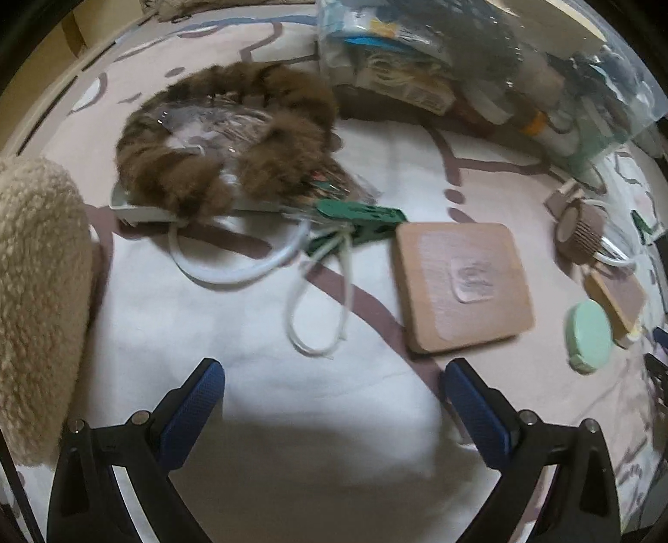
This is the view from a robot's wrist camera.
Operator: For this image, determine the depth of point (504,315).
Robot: Point (504,315) sits about 0.107 m away.
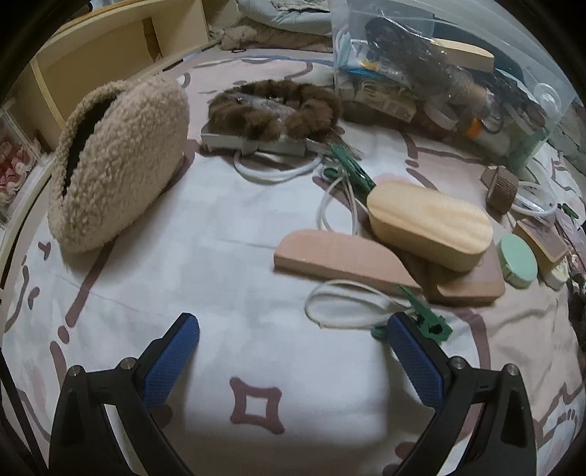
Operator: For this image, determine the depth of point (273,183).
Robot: Point (273,183) sits about 0.174 m away.
